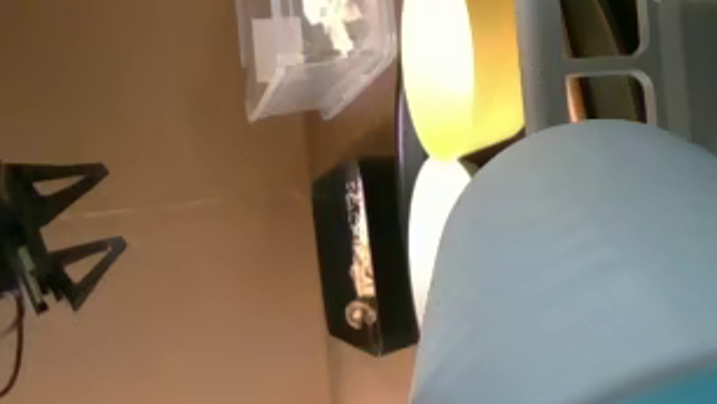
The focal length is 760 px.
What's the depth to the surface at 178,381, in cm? 112.8
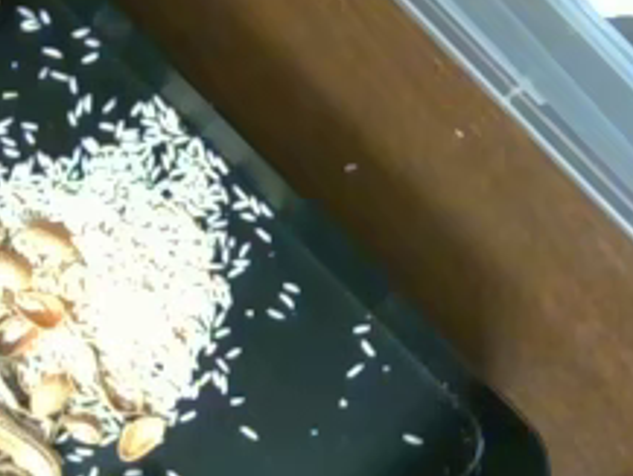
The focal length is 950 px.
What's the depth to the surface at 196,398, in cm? 34.0
